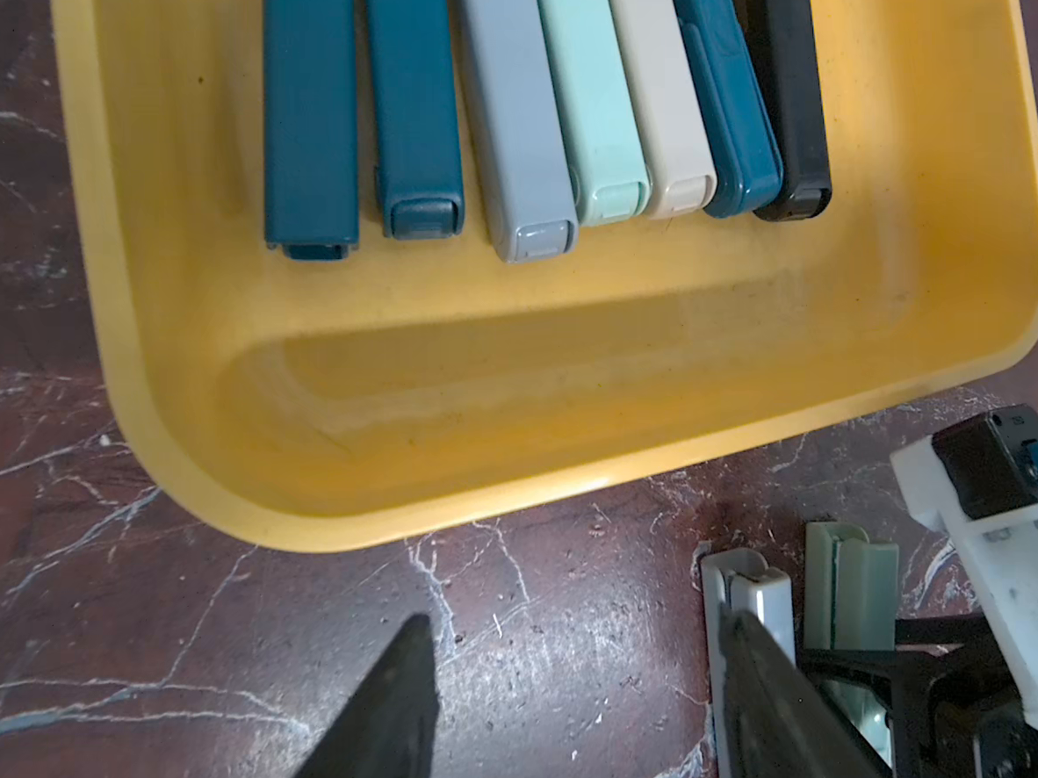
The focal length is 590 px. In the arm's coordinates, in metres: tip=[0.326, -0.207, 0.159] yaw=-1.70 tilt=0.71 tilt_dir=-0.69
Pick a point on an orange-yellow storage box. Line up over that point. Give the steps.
Orange-yellow storage box: at (378, 516)
Spot straight below the gripper: (471, 533)
Error right in the image ≈ -0.024 m
Error up in the image ≈ 0.006 m
Image right, in the arm's axes = (cos(yaw), sin(yaw)) = (cos(-1.70), sin(-1.70)) = (-0.129, -0.992)
Image up, in the arm's axes = (-sin(yaw), cos(yaw)) = (0.992, -0.129)
Move = error right * image right + error up * image up = -0.024 * (-0.129, -0.992) + 0.006 * (0.992, -0.129) = (0.009, 0.023) m
Goal = tip + move = (0.326, -0.207) + (0.009, 0.023) = (0.335, -0.184) m
Length of the move = sqrt(0.009^2 + 0.023^2) = 0.025 m
Already lined up (within 0.02 m)? 0.025 >= 0.02, so no
